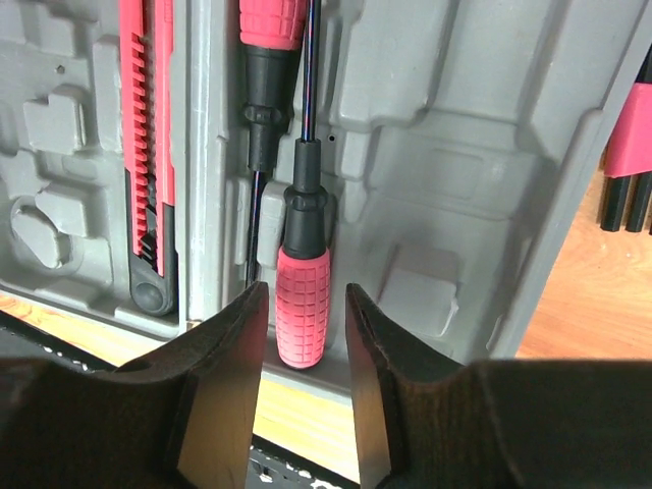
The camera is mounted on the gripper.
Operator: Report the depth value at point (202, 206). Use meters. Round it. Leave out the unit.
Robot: 0.15
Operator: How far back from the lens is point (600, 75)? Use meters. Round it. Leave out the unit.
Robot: 0.11
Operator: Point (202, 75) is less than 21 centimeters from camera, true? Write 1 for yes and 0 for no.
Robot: 1
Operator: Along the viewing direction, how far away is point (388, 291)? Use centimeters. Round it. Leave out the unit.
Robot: 15
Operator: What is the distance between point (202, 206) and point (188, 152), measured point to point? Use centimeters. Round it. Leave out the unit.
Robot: 2
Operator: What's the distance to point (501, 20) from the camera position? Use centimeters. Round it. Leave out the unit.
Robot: 12
